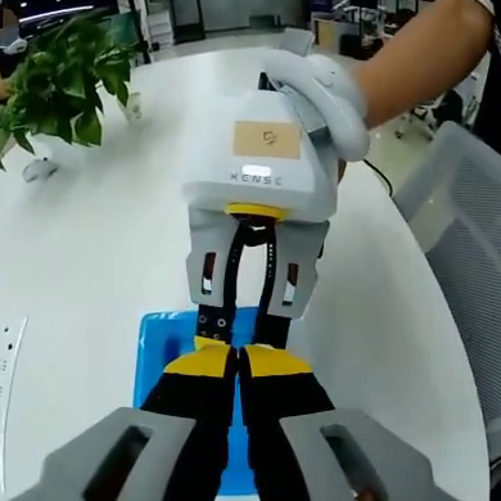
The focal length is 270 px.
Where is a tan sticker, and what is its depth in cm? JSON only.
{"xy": [269, 139], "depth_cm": 9.7}
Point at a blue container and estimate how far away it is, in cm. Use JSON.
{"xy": [166, 334], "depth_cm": 26.0}
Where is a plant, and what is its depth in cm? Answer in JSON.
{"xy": [77, 58], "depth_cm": 37.6}
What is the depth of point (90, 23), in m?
0.41
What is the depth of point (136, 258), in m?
0.36
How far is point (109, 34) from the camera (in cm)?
43.9
